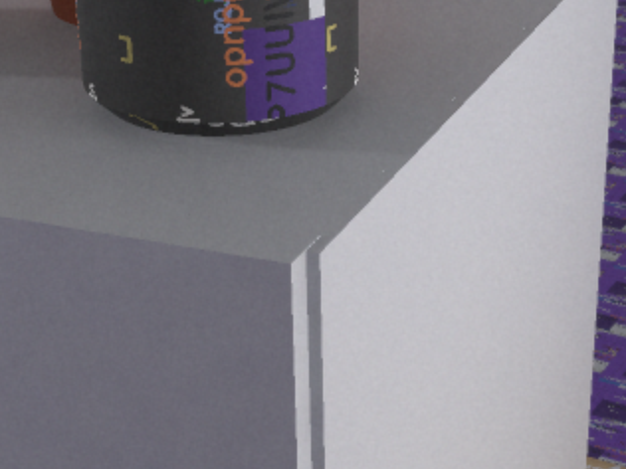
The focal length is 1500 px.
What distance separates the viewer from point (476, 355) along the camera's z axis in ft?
1.604

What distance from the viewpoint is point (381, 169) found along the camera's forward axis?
0.389 metres

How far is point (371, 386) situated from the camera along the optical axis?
392mm

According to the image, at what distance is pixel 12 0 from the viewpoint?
1.743ft

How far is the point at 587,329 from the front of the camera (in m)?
0.667

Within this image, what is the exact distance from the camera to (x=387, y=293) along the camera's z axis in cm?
39.3
